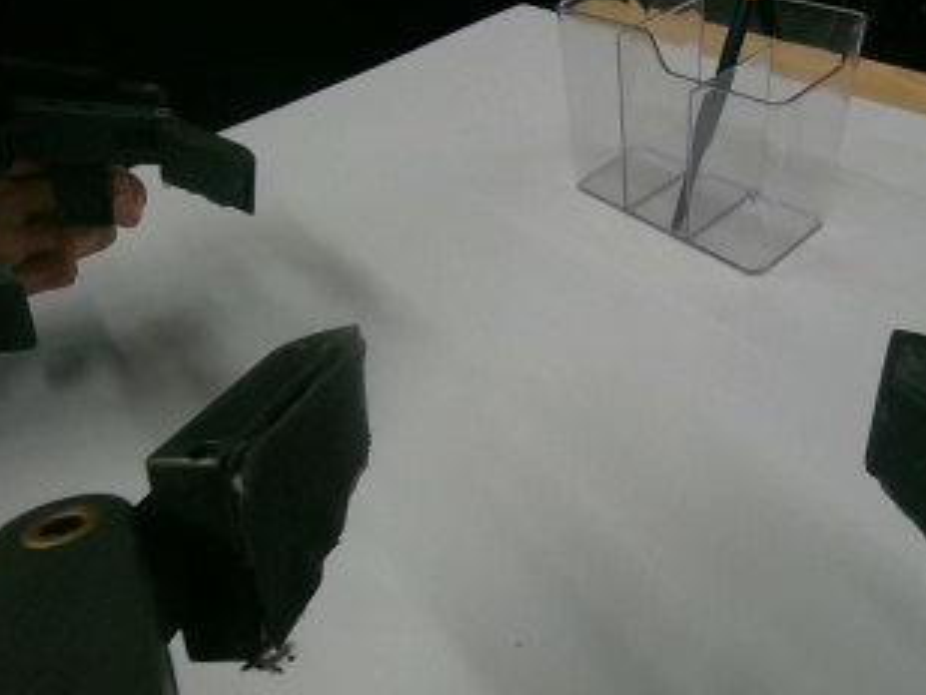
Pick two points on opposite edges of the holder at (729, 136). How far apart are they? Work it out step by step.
Physical size ≈ 13.1 cm
Edge pixels: (568, 95), (836, 148)
Apparent size = √((836 - 568)² + (148 - 95)²) = 273 px
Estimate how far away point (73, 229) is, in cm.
27.1
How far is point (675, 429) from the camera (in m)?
0.250
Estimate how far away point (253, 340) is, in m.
0.317
